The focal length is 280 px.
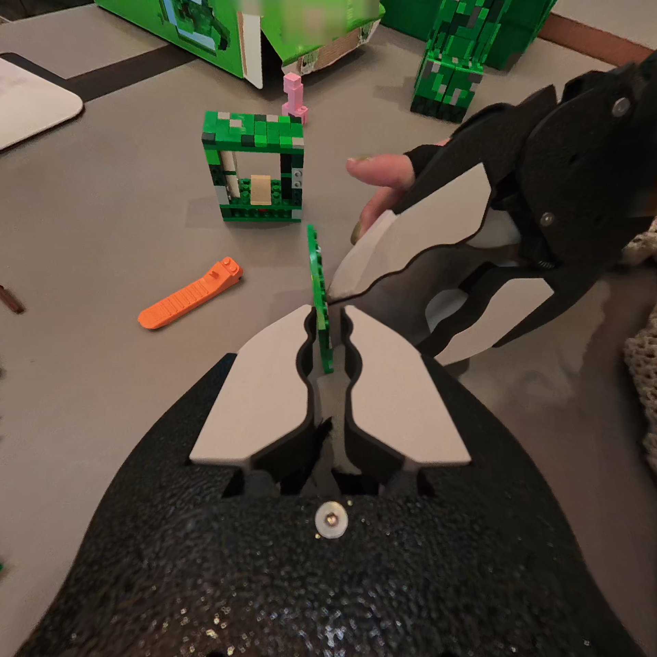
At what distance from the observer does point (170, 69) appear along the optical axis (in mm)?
324

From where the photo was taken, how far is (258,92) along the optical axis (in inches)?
12.81

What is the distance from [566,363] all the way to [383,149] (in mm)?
270

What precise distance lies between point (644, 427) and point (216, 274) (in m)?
0.31

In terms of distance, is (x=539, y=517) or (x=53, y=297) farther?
(x=53, y=297)

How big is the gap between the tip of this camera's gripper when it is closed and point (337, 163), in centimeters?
21.2

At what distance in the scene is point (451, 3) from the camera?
0.29 m

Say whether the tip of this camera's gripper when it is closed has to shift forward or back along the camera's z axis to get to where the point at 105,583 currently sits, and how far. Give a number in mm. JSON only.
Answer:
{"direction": "back", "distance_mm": 99}

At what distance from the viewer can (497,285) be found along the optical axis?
140 mm

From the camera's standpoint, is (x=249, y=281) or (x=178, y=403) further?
(x=249, y=281)

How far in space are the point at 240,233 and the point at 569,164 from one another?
0.669ft

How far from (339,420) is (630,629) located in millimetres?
174

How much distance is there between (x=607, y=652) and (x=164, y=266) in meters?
0.24

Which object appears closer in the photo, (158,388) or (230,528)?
(230,528)

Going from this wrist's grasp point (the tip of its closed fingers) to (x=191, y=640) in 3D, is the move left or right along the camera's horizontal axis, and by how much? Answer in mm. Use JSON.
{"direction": "left", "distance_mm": 19}

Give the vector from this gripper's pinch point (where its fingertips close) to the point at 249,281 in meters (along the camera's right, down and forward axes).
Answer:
(-0.059, -0.026, 0.060)

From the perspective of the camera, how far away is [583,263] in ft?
0.43

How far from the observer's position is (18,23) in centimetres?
32.9

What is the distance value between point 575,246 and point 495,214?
39 millimetres

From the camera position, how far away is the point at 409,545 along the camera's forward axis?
0.05 m

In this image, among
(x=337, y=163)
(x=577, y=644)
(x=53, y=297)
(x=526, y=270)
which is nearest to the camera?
(x=577, y=644)

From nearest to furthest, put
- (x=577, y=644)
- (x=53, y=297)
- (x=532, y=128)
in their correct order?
(x=577, y=644) → (x=532, y=128) → (x=53, y=297)

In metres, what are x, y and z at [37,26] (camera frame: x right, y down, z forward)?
(-0.349, -0.363, 0.331)

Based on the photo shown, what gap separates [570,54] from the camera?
513mm

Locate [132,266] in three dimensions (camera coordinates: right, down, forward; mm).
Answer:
(-140, -44, 197)

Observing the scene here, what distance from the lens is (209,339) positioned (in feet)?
0.59

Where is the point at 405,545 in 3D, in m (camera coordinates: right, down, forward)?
(0.013, 0.037, 0.047)
